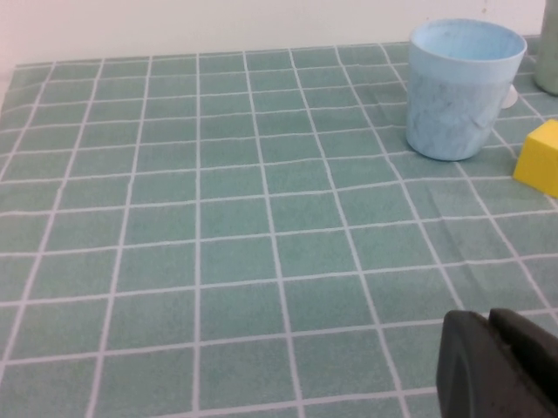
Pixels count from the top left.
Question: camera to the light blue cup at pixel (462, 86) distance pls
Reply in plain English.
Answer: The light blue cup at pixel (462, 86) is at a depth of 35.7 cm.

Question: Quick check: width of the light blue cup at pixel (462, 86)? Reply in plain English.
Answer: The light blue cup at pixel (462, 86) has a width of 7.1 cm.

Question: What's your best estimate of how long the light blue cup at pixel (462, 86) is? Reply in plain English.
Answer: Based on the photo, the length of the light blue cup at pixel (462, 86) is estimated at 10.6 cm.

